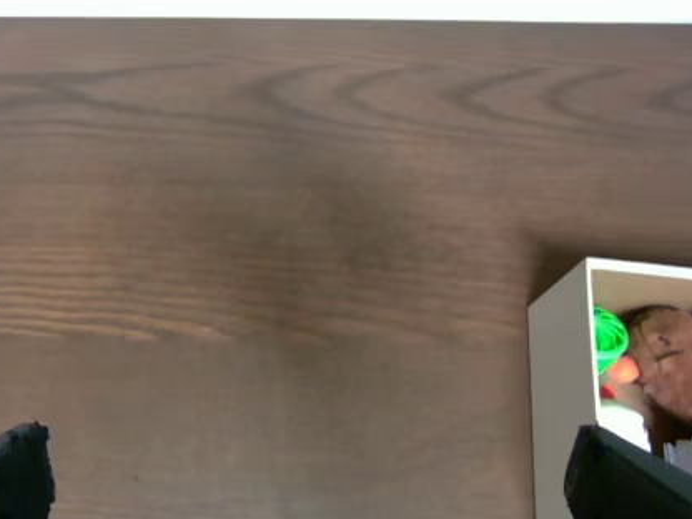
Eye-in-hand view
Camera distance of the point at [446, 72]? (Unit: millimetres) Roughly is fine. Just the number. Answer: 553
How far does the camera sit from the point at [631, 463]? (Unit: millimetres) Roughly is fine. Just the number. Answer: 80
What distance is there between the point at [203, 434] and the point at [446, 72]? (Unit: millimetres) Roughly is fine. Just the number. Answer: 412
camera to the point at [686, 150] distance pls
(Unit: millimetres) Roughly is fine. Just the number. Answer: 532
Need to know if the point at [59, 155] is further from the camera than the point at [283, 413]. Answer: Yes.
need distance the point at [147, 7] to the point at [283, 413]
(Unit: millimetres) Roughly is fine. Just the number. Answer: 441
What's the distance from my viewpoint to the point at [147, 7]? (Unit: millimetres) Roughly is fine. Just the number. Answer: 554
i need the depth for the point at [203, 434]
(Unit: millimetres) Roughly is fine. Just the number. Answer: 397
